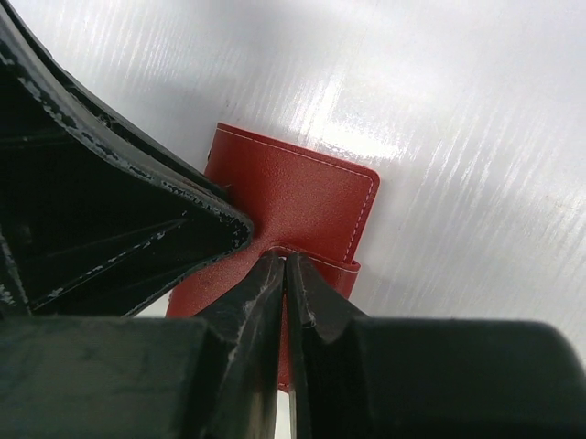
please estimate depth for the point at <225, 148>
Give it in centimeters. 15.6 centimeters from the camera.
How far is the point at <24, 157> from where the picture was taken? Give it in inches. Roughly 2.8 inches.
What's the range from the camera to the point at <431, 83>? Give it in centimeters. Depth: 15.1 centimeters.
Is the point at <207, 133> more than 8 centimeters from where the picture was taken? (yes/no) yes
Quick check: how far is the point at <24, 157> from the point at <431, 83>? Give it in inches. About 5.7 inches.
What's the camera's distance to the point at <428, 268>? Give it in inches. The camera is 6.3 inches from the point at <428, 268>.
